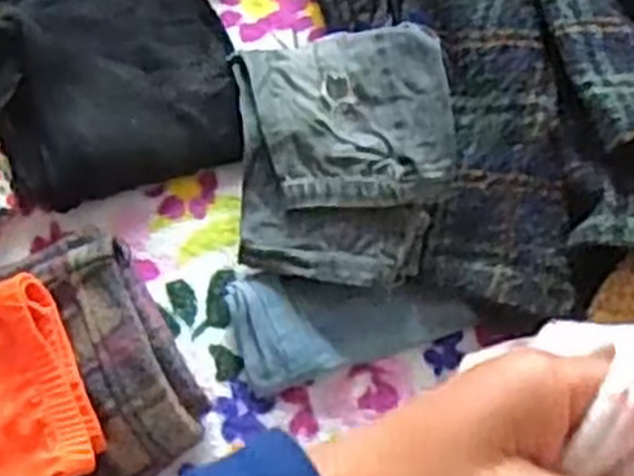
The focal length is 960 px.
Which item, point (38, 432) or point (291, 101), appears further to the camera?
point (291, 101)

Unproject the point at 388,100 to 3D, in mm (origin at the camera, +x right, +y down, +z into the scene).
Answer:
(48, -95, 667)

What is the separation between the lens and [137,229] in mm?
696

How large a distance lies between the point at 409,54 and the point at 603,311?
20.7cm

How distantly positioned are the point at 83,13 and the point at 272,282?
24.3 cm

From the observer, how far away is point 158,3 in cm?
73.0

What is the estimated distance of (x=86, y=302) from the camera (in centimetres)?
63.1

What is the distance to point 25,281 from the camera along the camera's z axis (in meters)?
0.626

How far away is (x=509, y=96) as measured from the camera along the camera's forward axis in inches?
26.87

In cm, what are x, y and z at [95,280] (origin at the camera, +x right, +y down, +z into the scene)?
(-14.9, 2.9, 63.2)

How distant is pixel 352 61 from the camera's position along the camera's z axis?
26.83 inches

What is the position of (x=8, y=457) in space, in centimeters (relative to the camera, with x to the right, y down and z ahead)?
(-20.0, 14.3, 60.9)

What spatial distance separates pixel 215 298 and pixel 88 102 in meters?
0.168

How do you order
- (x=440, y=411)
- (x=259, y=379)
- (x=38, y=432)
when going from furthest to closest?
(x=259, y=379), (x=38, y=432), (x=440, y=411)

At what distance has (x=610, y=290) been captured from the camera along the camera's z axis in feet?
2.132

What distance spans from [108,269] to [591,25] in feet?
1.194

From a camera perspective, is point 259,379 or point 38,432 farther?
point 259,379

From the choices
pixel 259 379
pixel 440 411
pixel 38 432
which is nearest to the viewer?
pixel 440 411

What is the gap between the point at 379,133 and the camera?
662 millimetres

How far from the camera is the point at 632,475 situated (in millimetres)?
284

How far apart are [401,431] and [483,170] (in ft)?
1.374

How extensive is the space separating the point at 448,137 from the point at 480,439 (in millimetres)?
387
